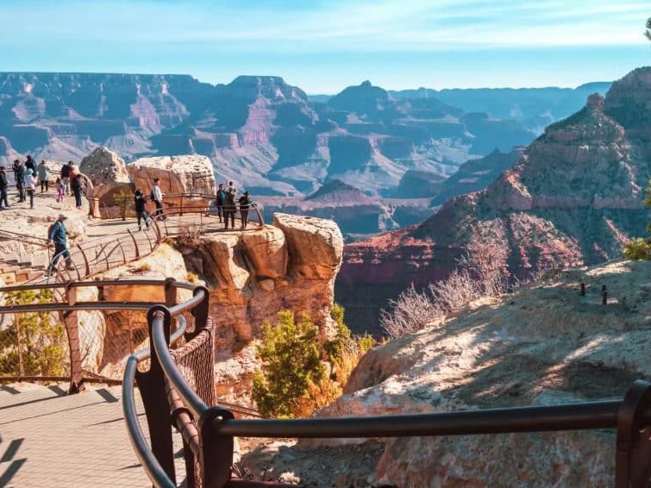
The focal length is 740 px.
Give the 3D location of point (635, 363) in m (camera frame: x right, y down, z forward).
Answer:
(2.49, 0.96, 5.92)

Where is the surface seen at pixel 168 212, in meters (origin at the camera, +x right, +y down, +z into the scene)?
(-6.08, -1.22, 28.54)

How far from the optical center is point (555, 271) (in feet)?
33.3

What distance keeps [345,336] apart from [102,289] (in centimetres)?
677

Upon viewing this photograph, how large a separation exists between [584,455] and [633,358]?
1.67 metres

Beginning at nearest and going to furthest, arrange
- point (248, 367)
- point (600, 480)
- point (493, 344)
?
point (600, 480) < point (493, 344) < point (248, 367)

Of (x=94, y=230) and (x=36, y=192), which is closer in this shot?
(x=94, y=230)

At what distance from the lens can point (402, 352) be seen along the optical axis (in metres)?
7.61

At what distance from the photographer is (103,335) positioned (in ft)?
58.9

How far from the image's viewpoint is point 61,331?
12.4 m

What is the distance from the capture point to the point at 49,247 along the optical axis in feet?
65.6

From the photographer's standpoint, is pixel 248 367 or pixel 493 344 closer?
pixel 493 344

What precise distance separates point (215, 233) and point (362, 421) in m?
22.9

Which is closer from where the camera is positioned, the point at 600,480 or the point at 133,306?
the point at 600,480

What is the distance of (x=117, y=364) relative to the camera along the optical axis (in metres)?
18.8

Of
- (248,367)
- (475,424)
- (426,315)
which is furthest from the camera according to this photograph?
(426,315)

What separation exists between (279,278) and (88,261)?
695 cm

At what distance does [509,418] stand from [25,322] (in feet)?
37.3

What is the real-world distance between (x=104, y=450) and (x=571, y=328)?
170 inches

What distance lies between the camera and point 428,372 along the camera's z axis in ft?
22.0

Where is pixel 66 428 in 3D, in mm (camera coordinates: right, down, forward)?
(-2253, 1610, 6469)

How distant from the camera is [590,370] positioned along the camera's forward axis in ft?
19.6

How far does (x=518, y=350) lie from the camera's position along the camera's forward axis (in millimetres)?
6807
